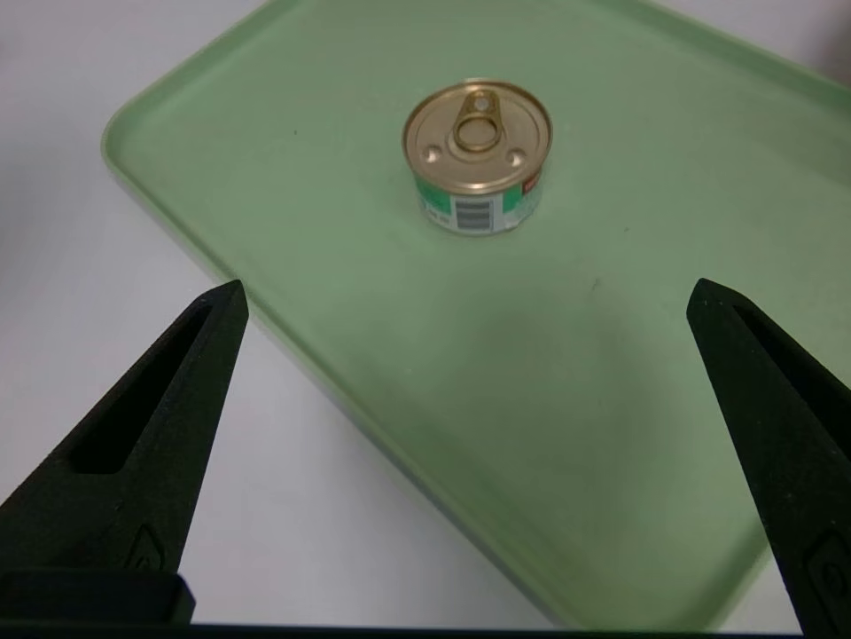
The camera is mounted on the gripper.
Width-wise, the tin comes in at 6.1 cm.
The depth at the tin is 25.0 cm.
